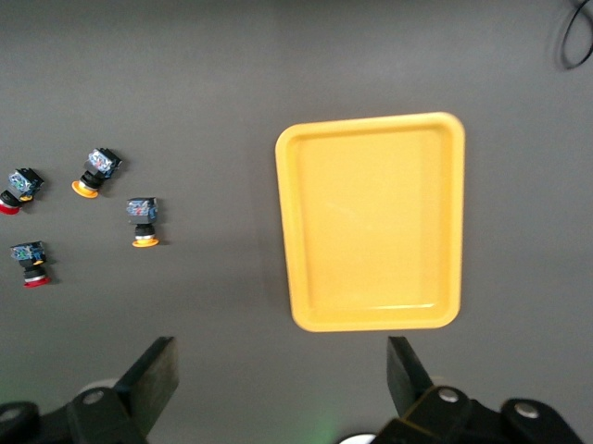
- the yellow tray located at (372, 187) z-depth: 55.1 cm
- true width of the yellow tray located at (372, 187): 26.6 cm
